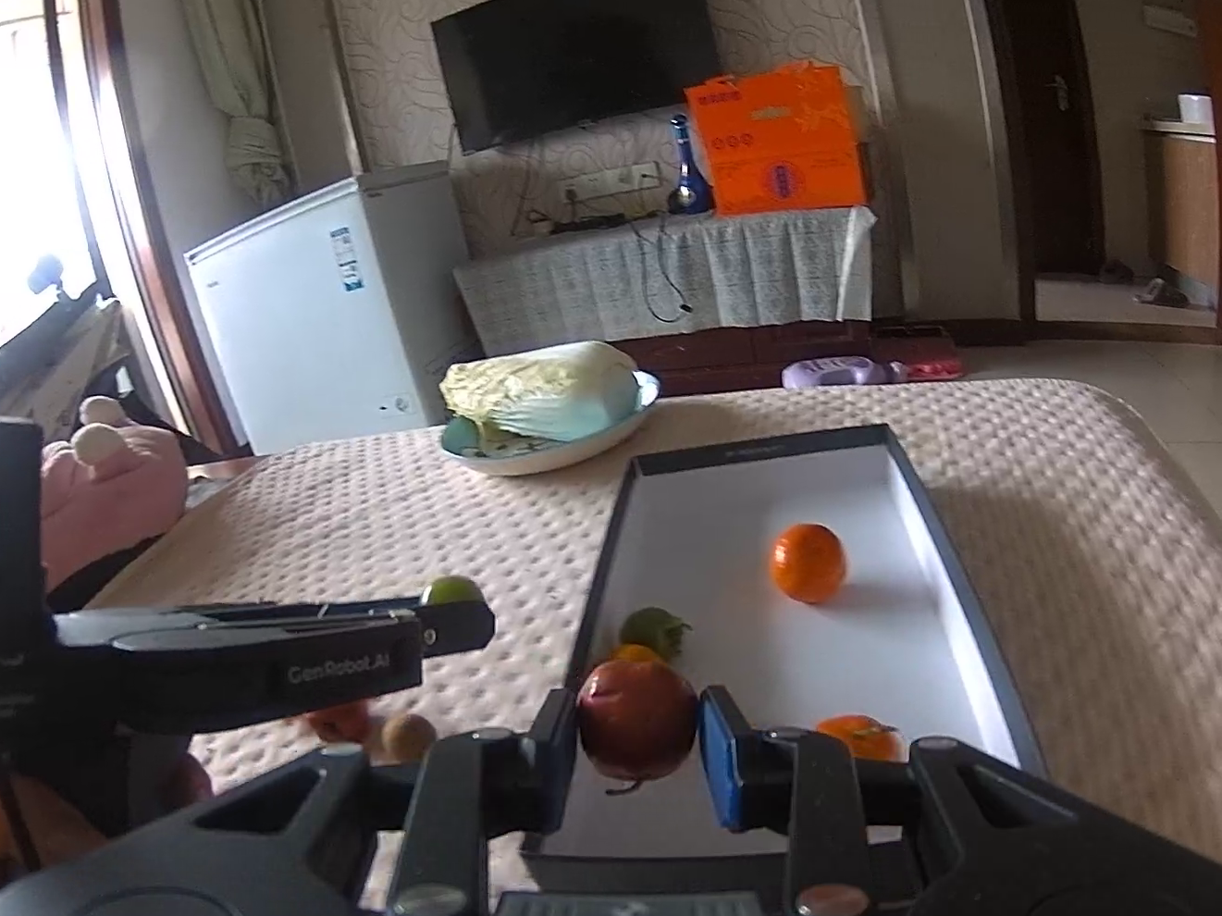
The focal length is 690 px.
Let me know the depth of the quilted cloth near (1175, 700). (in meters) 0.227
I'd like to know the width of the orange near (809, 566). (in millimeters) 39
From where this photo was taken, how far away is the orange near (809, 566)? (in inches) 13.1
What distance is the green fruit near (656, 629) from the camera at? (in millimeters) 322
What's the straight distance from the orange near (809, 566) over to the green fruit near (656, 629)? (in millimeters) 82
